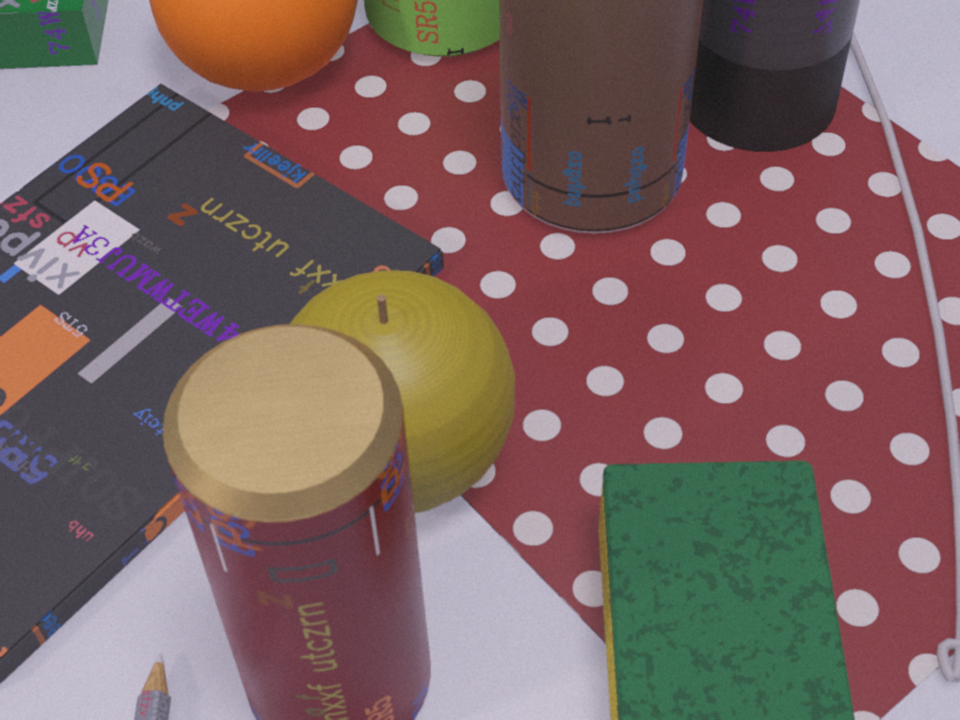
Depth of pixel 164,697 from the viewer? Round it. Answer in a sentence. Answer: The photo places pixel 164,697 at a depth of 17 inches.
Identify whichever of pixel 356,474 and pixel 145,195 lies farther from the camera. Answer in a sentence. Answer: Between pixel 356,474 and pixel 145,195, the one lying at greater depth is pixel 145,195.
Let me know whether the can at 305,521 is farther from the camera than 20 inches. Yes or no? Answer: No.
